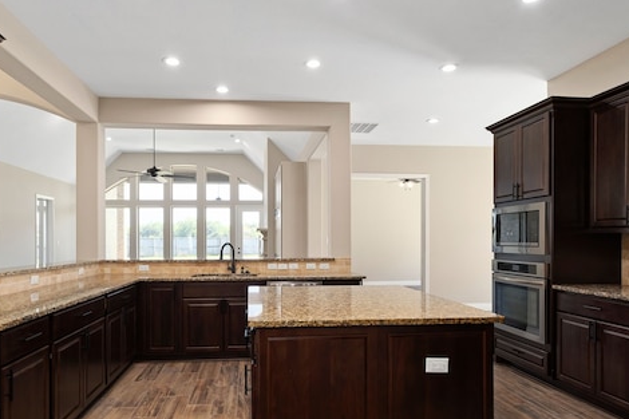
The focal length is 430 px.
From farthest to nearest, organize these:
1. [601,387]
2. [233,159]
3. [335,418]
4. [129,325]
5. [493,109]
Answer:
[233,159], [493,109], [129,325], [601,387], [335,418]

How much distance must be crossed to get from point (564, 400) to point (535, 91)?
3.21 meters

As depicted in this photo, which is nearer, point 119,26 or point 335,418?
point 335,418

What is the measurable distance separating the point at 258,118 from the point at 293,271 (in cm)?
178

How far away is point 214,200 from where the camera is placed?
1072cm

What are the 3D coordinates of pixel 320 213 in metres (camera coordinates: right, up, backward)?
(0.08, -0.08, -7.13)

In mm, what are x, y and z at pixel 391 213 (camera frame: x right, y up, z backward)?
(1833, -117, -10685)

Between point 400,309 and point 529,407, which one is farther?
point 529,407

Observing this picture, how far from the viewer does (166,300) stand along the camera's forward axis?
4.28m

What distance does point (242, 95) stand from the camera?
4.79 meters

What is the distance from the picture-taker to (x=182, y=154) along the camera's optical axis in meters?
10.6

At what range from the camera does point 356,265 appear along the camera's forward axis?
10.5m

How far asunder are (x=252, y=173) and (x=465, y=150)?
5.14m

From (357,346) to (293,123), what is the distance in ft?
11.3

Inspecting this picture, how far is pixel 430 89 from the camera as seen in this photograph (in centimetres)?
484

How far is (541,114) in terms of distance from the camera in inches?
153

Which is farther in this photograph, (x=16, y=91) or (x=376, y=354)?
(x=16, y=91)

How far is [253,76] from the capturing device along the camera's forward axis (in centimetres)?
428

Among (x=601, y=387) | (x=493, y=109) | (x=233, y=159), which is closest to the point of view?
(x=601, y=387)

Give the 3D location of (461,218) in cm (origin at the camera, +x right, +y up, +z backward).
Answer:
(246, -18, -757)

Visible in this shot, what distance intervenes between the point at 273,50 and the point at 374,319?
8.47ft

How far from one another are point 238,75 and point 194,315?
2.42 m

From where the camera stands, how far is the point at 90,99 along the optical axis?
4524mm
